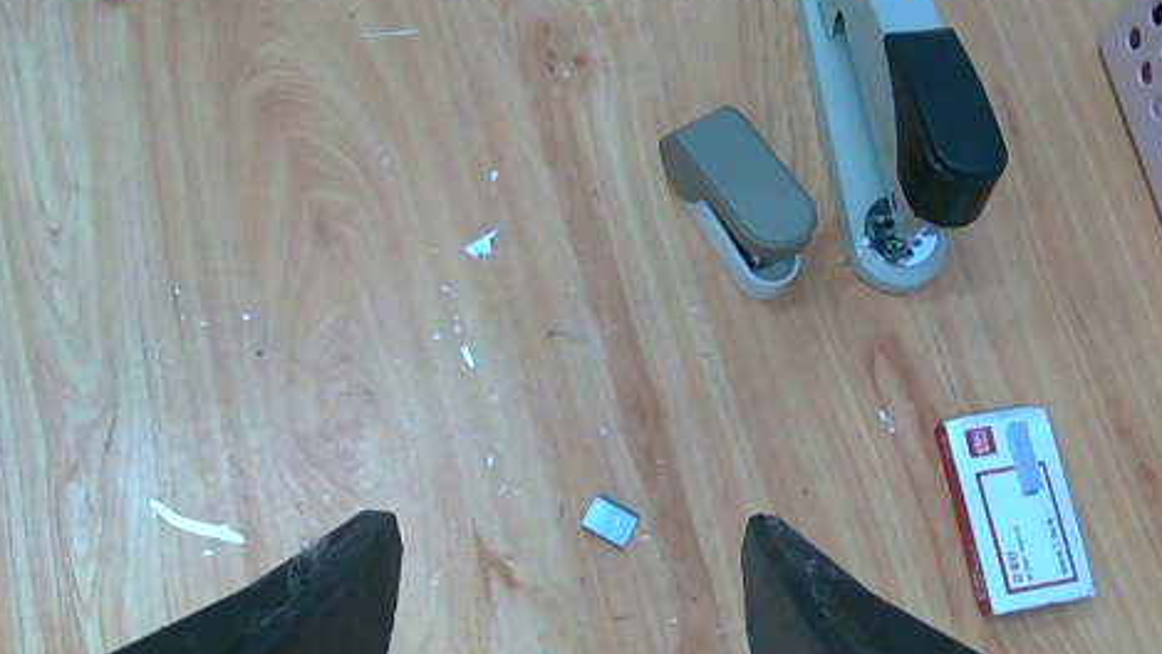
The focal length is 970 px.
need width of the small box at pixel column 999, row 457
[centimetres] Answer in JSON.
=> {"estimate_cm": 4.0}
What's the overall length of the small box at pixel column 999, row 457? [centimetres] Answer in JSON.
=> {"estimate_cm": 6.7}
Depth of the small box at pixel column 999, row 457 from the viewer? [centimetres] Answer in JSON.
=> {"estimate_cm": 33.7}
